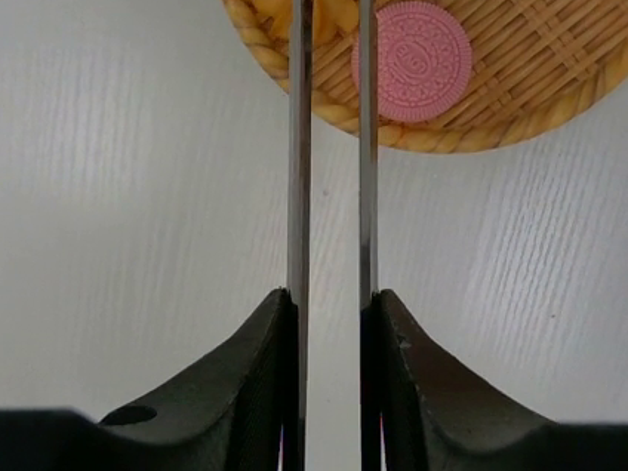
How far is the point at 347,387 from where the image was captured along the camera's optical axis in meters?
0.269

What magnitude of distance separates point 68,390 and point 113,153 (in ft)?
0.394

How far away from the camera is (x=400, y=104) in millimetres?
211

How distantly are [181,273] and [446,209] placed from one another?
0.121 metres

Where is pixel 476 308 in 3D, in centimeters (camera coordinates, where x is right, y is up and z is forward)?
(7.1, -3.2, 25.1)

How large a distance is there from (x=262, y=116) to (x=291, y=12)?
4.8cm

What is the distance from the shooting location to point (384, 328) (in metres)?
0.114

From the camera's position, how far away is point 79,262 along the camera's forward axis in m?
0.271

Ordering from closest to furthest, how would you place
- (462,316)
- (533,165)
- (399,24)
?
1. (399,24)
2. (533,165)
3. (462,316)

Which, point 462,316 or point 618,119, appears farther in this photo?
point 462,316

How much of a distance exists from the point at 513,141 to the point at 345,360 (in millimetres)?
122

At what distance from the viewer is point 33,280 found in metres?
0.276

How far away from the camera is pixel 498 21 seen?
0.211 m

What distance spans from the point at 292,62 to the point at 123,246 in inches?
4.56

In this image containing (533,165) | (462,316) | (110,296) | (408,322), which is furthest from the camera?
(110,296)

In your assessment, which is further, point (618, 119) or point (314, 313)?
point (314, 313)

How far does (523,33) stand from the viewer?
0.686 ft

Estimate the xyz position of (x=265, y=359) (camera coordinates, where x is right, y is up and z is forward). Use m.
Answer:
(-0.008, -0.020, 0.097)

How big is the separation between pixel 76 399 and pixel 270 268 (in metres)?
0.120

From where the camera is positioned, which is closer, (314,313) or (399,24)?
(399,24)

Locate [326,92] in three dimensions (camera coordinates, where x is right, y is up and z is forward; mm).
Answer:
(5, 54, 219)

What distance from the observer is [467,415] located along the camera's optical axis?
0.073 metres

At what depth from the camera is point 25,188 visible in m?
0.265
